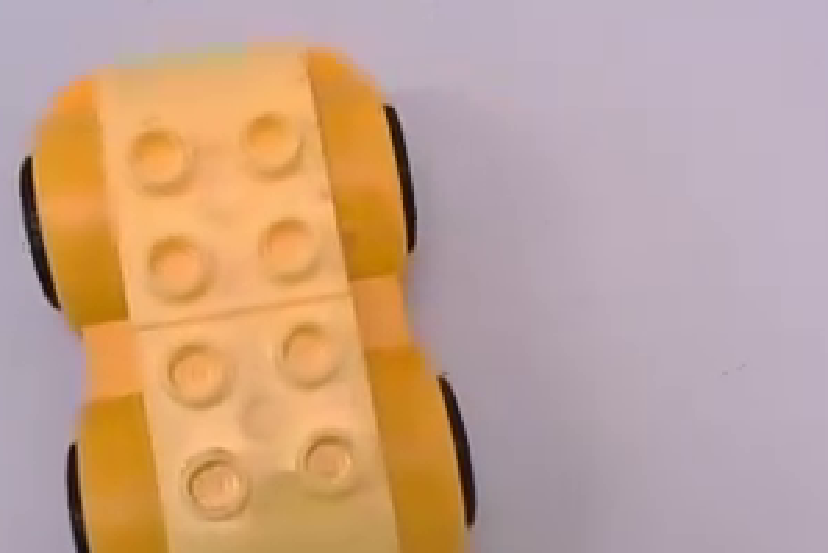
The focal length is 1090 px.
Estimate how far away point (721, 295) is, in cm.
20.9
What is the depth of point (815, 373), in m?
0.209
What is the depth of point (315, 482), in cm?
15.1
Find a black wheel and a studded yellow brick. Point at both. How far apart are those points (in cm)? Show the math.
Black wheel: at (29, 179), depth ≈ 16.7 cm
Studded yellow brick: at (268, 457), depth ≈ 15.2 cm
Gap in the image plane ≈ 5.7 cm
Depth gap = 16.7 - 15.2 = 1.5 cm
Distance = √(gap in the image plane² + depth gap²) = √(5.7² + 1.5²) = 5.9 cm
